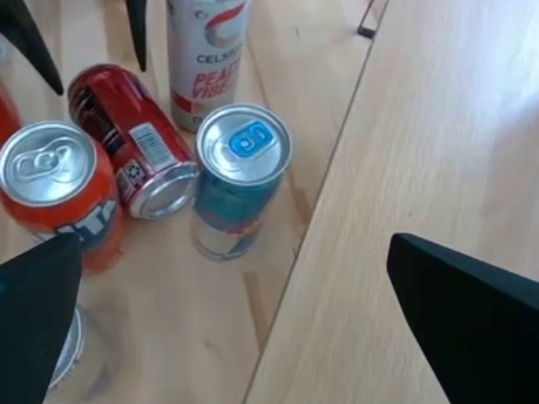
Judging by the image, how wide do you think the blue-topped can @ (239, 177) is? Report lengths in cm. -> 4.7 centimeters, roughly.
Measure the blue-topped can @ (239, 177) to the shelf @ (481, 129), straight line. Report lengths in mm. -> Roughly 134 millimeters in a straight line.
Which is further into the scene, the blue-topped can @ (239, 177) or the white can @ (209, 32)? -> The white can, by depth.
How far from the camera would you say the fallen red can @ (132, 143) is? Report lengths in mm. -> The fallen red can @ (132, 143) sits about 318 millimeters away.
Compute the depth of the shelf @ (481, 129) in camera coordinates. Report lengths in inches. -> 9.4 inches, roughly.
